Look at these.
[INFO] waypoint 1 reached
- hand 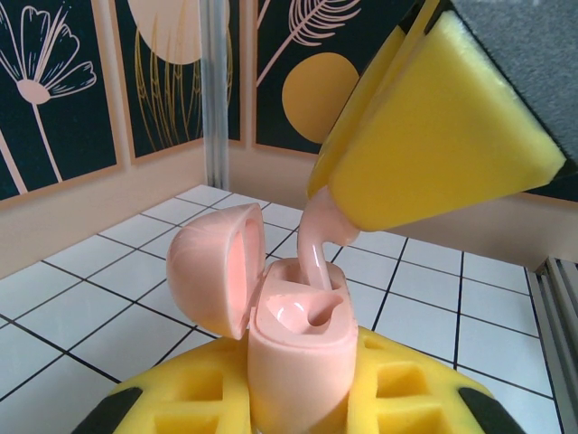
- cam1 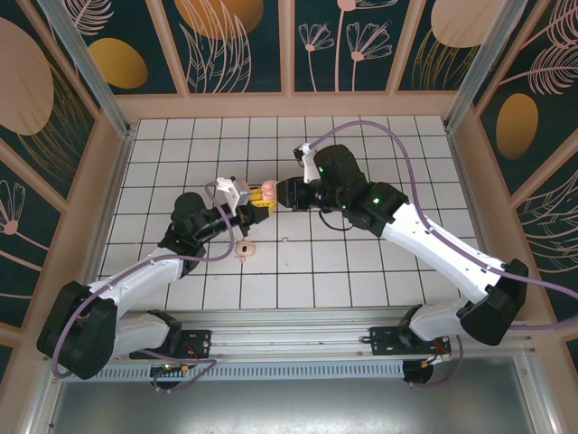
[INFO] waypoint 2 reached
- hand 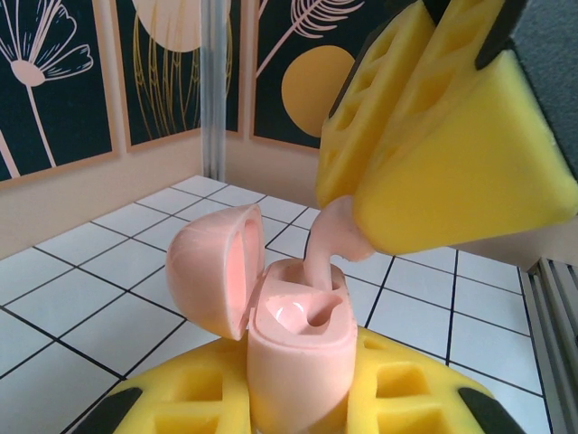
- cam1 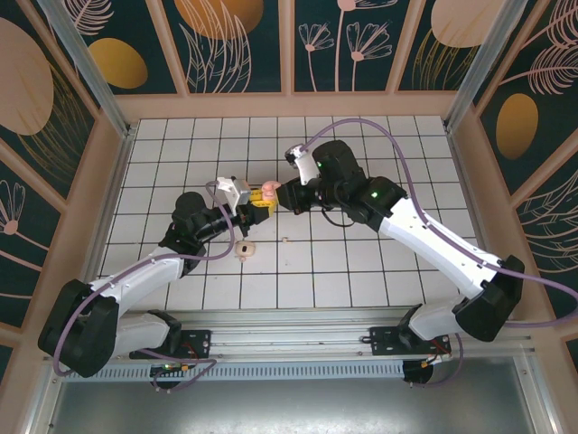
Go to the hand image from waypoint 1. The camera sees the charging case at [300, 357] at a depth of 0.062 m.
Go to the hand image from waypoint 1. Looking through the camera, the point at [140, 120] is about 0.669 m away.
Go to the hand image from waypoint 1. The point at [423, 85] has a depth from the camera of 0.061 m.
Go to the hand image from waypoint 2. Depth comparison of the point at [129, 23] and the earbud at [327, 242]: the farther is the point at [129, 23].
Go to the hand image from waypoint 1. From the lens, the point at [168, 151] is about 0.756 m away.
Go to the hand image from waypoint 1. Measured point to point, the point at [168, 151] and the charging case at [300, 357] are 0.757 m apart.
